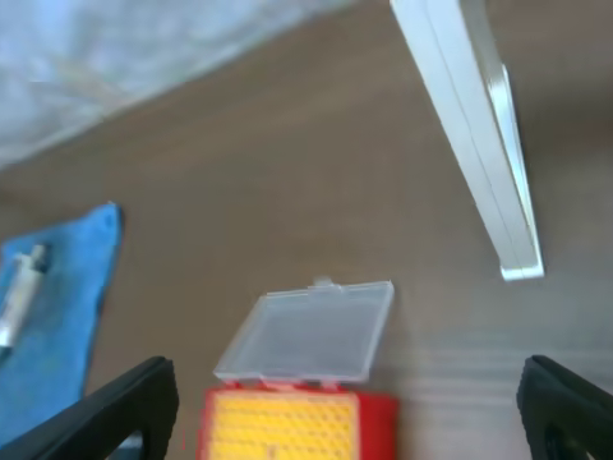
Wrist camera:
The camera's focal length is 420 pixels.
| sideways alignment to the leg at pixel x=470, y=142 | Right by 5 cm |
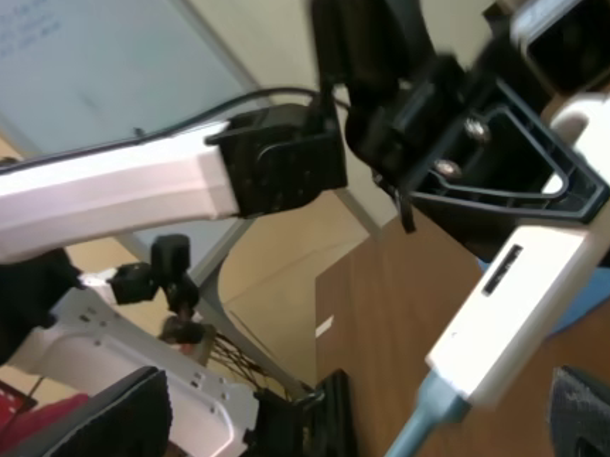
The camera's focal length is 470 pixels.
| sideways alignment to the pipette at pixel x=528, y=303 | Right by 6 cm |
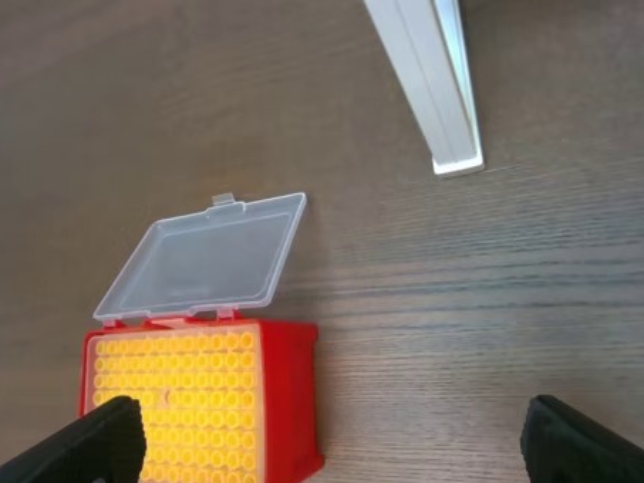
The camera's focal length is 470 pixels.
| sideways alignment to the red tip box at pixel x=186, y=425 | Left by 7 cm |
